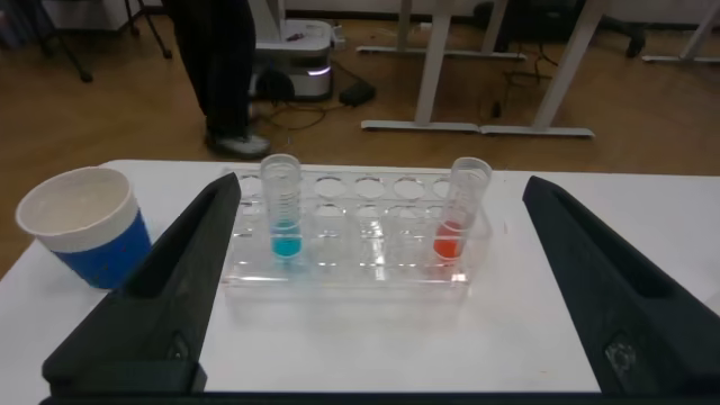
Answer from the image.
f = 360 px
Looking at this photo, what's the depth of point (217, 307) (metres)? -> 0.316
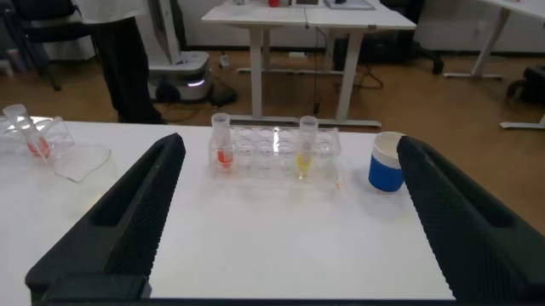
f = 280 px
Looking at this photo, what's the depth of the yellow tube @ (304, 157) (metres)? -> 0.497
